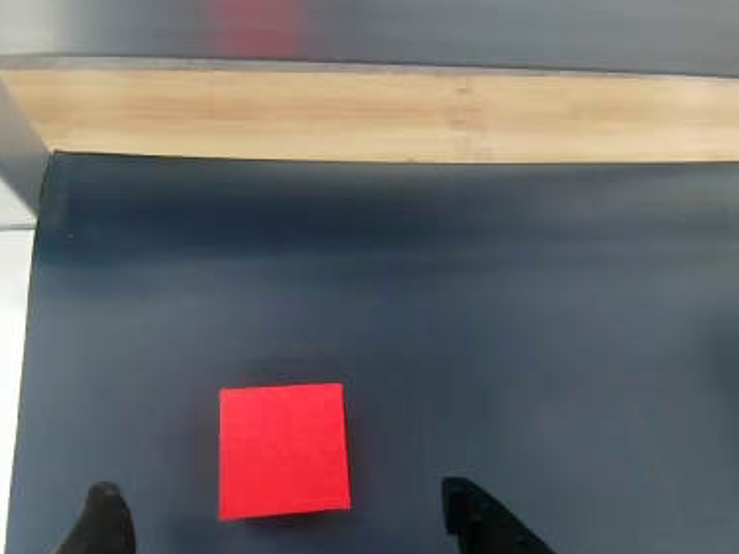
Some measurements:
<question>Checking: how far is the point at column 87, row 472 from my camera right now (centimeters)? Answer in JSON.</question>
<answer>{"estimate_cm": 17.7}</answer>
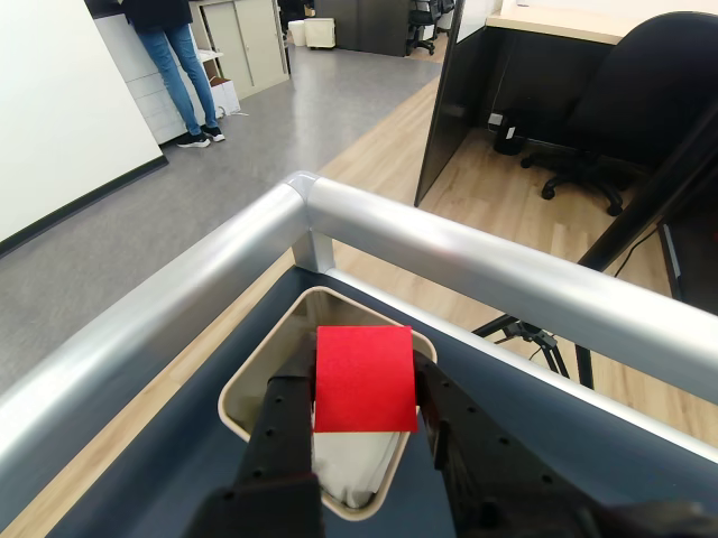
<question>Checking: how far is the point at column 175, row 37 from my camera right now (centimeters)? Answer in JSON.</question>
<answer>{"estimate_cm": 157.9}</answer>
